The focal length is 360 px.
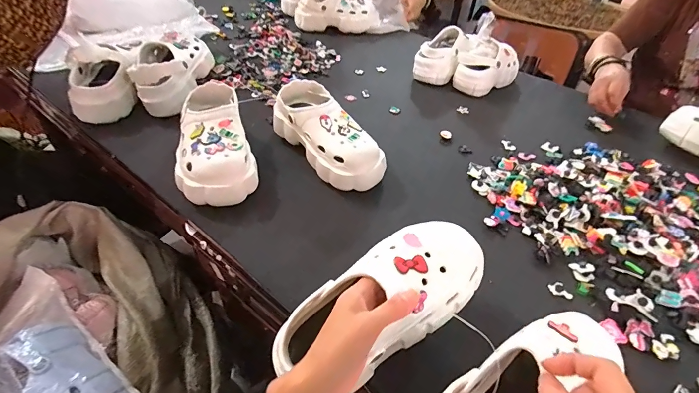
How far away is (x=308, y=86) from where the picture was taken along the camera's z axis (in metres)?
0.683

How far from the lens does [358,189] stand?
1.949 ft

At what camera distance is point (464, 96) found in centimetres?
90.0

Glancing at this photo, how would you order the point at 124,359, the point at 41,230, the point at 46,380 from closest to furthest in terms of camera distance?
the point at 46,380
the point at 124,359
the point at 41,230

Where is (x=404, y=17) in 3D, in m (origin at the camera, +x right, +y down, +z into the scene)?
(0.197, -0.634, 1.253)

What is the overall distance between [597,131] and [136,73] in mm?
988

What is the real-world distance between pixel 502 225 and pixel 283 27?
3.013 ft

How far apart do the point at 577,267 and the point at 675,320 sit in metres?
0.124

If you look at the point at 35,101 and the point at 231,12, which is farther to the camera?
the point at 231,12

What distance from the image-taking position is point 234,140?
57.0 cm

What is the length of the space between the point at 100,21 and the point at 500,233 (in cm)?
108.1

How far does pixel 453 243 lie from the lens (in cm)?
38.7

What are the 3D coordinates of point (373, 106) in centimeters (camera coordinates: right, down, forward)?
(5.7, -21.1, 83.2)

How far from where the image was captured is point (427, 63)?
888mm

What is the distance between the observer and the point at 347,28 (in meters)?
1.148

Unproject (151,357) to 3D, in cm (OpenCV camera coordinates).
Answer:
(-32.9, 26.9, 61.1)

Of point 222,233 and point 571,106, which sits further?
point 571,106

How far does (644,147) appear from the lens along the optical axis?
75.9 cm

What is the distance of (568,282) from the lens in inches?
19.28

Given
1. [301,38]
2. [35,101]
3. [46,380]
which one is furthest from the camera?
[301,38]

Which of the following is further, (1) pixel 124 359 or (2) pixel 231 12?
(2) pixel 231 12

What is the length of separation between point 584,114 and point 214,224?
86.4cm

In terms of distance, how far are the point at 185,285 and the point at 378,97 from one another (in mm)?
603
